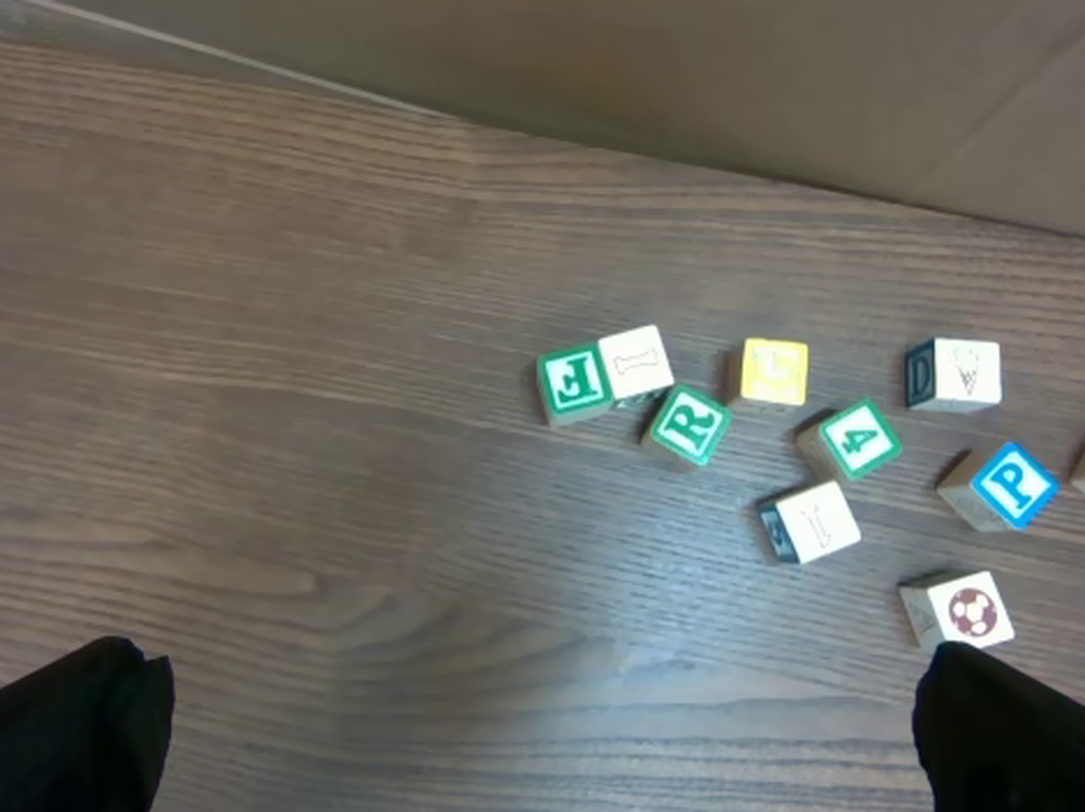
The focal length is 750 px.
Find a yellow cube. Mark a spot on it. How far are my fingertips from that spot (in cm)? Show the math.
Where the fingertips would meet: pixel (508, 684), depth ≈ 9.5 cm
Yellow cube: pixel (769, 362), depth ≈ 35.5 cm
Ahead = object depth - fingertip depth = 35.5 - 9.5 = 26.0 cm
Right of the fingertips ≈ 12.1 cm
Down from the fingertips ≈ -6.0 cm
Total distance = sqrt(ahead^2 + right^2 + down^2) = sqrt(26.0^2 + 12.1^2 + (-6.0)^2) = 29.3 cm
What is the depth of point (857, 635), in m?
0.362
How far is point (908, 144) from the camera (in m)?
0.361
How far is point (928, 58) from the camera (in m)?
0.306
